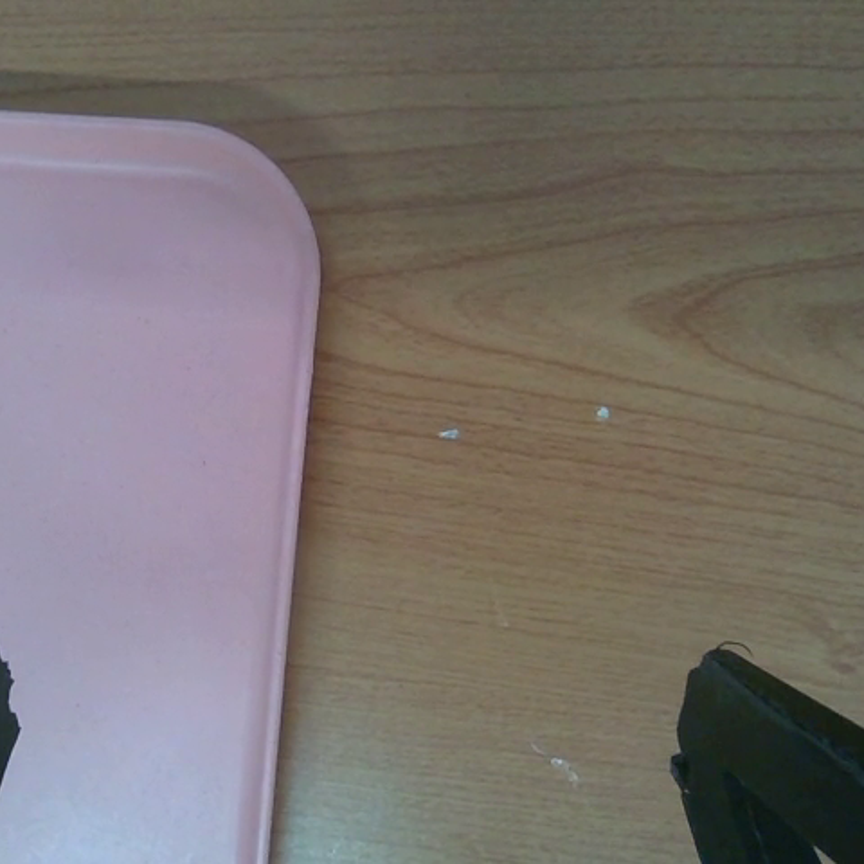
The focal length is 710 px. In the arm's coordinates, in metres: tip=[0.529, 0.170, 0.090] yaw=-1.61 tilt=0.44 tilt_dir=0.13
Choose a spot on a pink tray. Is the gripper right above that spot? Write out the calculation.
Pink tray: pixel (40, 323)
Where the gripper would land: (377, 566)
Gap right in the image ≈ -0.083 m
Gap up in the image ≈ 0.059 m
Image right, in the arm's axes = (cos(yaw), sin(yaw)) = (cos(-1.61), sin(-1.61)) = (-0.039, -0.999)
Image up, in the arm's axes = (-sin(yaw), cos(yaw)) = (0.999, -0.039)
Move = gap right × image right + gap up × image up = -0.083 × (-0.039, -0.999) + 0.059 × (0.999, -0.039) = (0.062, 0.081) m
Target = tip + move = (0.529, 0.170) + (0.062, 0.081) = (0.591, 0.251) m
Length of the move = √(0.062² + 0.081²) = 0.102 m
Lined up (within 0.02 m)? 0.102 ≥ 0.02, so no
